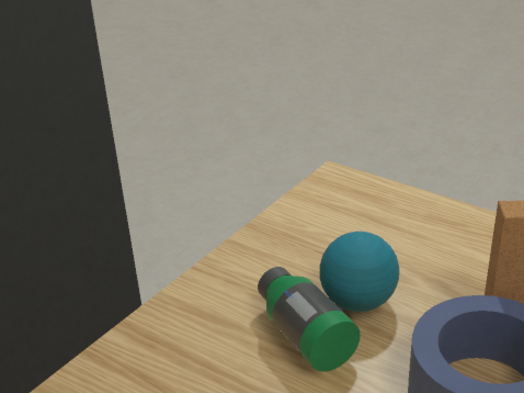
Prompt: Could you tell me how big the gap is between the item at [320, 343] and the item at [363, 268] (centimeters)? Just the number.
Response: 0.5

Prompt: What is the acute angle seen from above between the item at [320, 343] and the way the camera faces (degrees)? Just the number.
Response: 27

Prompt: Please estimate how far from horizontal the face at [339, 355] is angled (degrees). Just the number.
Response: 90

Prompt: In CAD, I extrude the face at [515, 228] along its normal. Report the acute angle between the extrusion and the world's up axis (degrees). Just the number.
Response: 90

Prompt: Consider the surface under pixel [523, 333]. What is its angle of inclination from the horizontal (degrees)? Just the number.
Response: 90

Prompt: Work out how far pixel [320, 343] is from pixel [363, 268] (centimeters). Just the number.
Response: 7.4

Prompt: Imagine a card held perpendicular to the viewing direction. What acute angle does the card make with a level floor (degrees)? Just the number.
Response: 59

